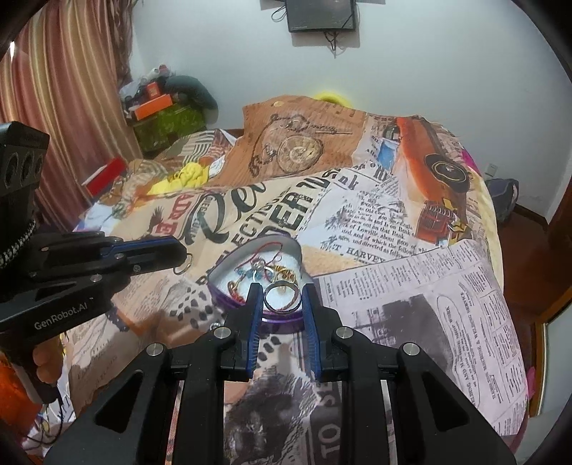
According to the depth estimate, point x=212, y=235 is 12 inches from the camera.
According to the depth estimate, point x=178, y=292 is 9 inches from the camera.
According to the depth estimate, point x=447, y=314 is 7 inches from the camera.
